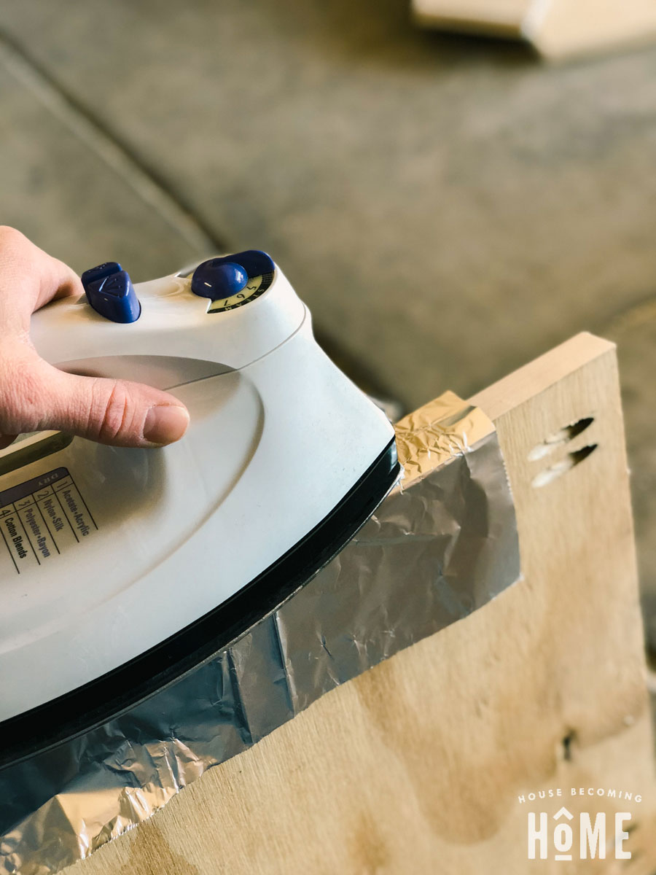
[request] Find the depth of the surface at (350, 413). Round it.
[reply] about 50 cm
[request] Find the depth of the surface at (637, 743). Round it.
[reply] about 73 cm
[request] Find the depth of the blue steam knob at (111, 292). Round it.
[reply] about 47 cm
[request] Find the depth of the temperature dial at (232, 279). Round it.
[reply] about 48 cm
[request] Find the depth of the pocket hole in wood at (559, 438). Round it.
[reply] about 57 cm
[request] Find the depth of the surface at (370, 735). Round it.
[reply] about 56 cm
